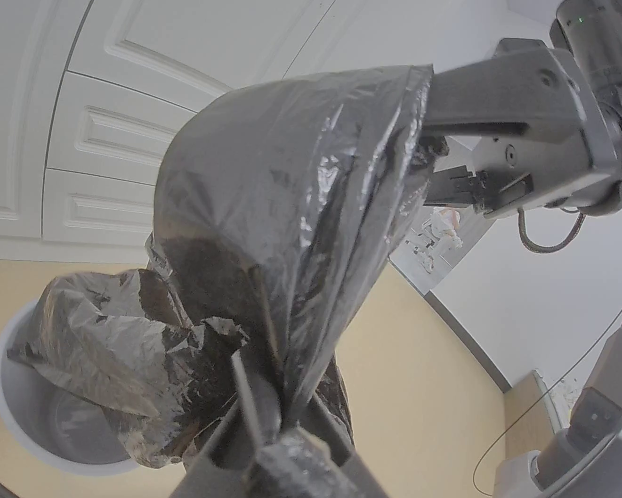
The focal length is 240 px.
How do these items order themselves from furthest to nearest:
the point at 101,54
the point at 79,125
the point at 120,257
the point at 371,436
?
the point at 371,436, the point at 120,257, the point at 79,125, the point at 101,54

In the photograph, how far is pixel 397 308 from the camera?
152.4 cm

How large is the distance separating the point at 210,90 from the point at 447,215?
11.358 ft

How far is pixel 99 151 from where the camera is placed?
13.13 inches

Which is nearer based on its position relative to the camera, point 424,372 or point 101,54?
point 101,54

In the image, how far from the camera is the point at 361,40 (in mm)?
504

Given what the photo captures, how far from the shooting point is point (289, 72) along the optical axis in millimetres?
472

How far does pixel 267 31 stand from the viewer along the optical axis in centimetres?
37.7

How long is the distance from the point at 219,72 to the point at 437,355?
1.664 meters

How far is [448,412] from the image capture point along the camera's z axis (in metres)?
0.947

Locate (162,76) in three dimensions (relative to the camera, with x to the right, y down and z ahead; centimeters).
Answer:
(-25.2, -30.9, 32.5)

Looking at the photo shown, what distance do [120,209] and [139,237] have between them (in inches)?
3.99

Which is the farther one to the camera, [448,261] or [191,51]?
[448,261]

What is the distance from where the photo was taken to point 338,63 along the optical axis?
1.714 ft

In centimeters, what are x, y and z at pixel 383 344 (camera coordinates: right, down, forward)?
(34.2, 43.8, 108.1)

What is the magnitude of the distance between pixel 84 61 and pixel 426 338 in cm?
183.3

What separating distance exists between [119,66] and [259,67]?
0.271m

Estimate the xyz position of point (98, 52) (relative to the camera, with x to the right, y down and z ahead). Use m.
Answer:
(-0.321, -0.316, 0.226)

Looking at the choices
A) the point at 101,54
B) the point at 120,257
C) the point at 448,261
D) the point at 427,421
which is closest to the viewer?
the point at 101,54

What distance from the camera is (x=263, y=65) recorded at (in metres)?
0.427

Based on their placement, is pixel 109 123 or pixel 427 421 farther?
pixel 427 421

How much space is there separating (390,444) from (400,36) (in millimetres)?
1219

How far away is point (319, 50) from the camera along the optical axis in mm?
467
